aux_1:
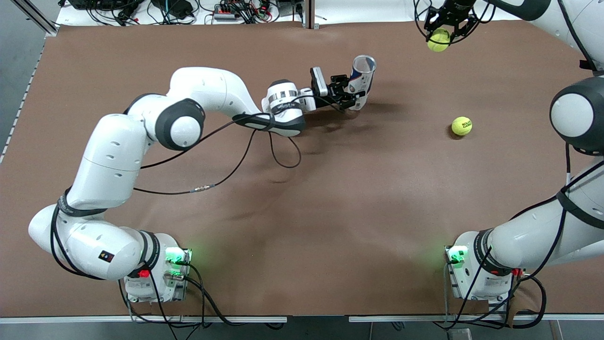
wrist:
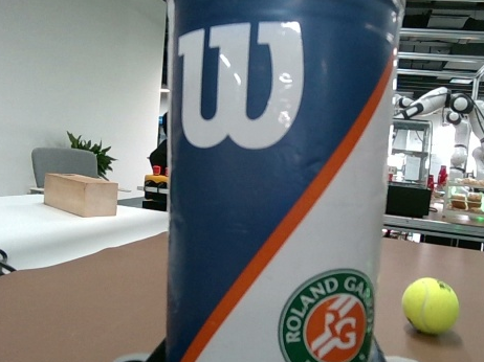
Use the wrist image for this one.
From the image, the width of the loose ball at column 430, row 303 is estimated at 6.6 cm.
